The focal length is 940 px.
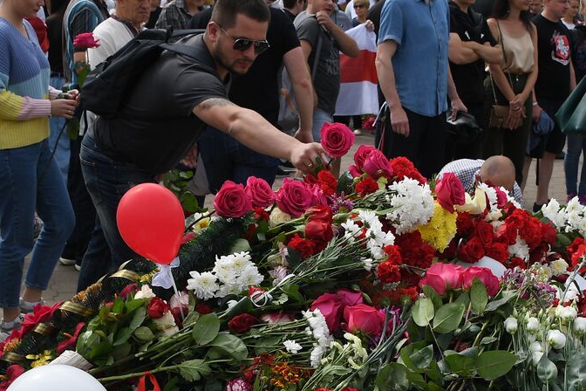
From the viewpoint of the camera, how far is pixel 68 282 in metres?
6.29

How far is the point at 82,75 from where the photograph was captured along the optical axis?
5289 millimetres

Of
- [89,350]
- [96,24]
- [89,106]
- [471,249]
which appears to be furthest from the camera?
[96,24]

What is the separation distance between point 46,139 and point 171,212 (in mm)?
2701

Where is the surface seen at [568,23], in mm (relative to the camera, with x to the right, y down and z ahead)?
(2782, -1735, 9453)

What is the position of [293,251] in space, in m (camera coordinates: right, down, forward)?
(0.00, 0.17, 2.89)

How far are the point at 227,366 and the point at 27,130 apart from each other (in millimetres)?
2839

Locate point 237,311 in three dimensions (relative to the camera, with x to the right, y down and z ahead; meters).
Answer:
(-0.16, 0.33, 2.72)

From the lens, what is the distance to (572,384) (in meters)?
2.24

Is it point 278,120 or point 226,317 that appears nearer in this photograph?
point 226,317

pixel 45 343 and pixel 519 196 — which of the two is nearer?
pixel 45 343

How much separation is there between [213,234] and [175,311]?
342 mm

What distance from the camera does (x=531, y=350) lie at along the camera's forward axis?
2334mm

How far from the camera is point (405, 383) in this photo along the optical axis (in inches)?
87.4

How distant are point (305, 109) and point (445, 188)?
106 inches

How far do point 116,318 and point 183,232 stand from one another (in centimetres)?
45

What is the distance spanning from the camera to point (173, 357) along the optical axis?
8.50ft

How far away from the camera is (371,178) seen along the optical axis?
3241mm

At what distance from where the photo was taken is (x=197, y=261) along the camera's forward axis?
2.91m

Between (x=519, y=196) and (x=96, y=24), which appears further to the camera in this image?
(x=96, y=24)

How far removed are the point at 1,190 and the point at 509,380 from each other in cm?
351

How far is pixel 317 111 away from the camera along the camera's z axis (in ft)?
24.8

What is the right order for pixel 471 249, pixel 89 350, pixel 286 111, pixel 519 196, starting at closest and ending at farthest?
pixel 89 350
pixel 471 249
pixel 519 196
pixel 286 111
